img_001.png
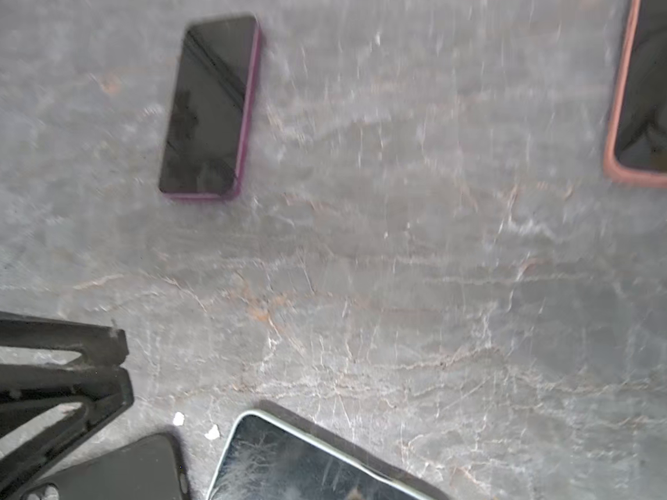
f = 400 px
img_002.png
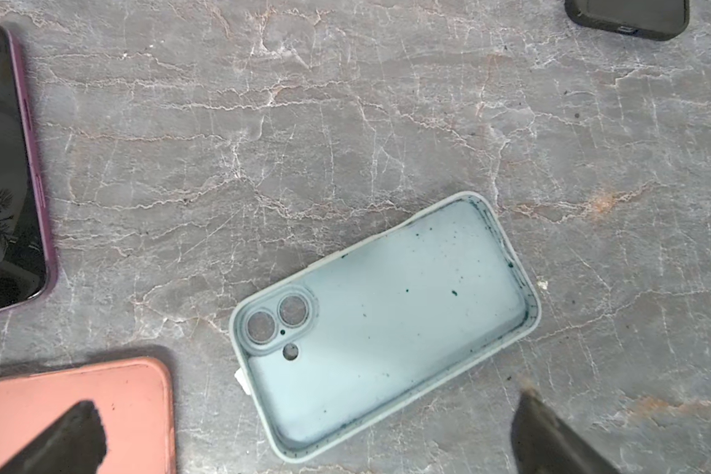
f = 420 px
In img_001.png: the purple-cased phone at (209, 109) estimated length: 5.9 inches
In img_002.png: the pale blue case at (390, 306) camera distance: 8.5 inches
